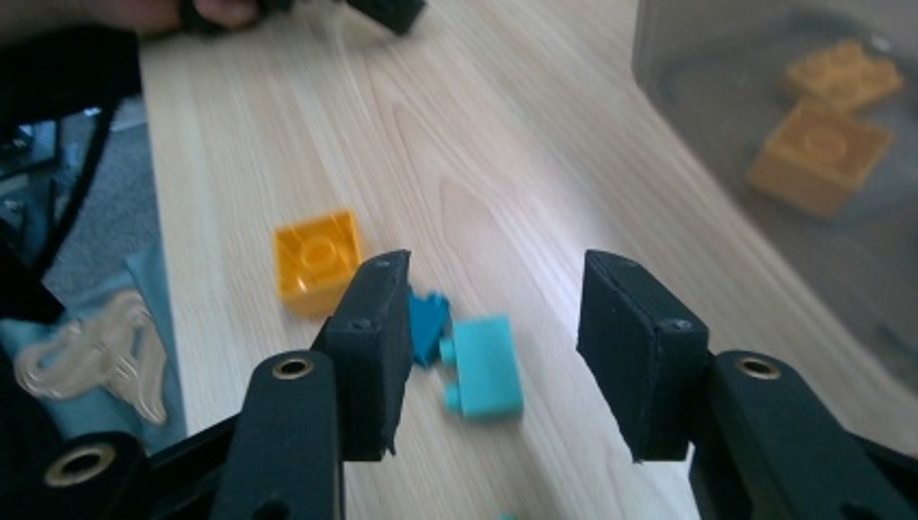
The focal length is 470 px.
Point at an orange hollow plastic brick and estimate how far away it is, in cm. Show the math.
Location: (823, 150)
Edge pixels: (773, 134), (864, 180)
Size in the image = √((864 - 773)² + (180 - 134)²) = 102 px
Actual size ≈ 3.1 cm
Distance = focal length × actual size / size in the image = 470 × 3.1 / 102 = 14.3 cm
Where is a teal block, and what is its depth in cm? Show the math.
Location: (486, 393)
Edge pixels: (473, 321), (486, 416)
Size in the image = √((486 - 473)² + (416 - 321)²) = 96 px
Actual size ≈ 3.0 cm
Distance = focal length × actual size / size in the image = 470 × 3.0 / 96 = 14.7 cm
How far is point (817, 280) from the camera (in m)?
0.169
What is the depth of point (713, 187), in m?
0.196
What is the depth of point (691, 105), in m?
0.191
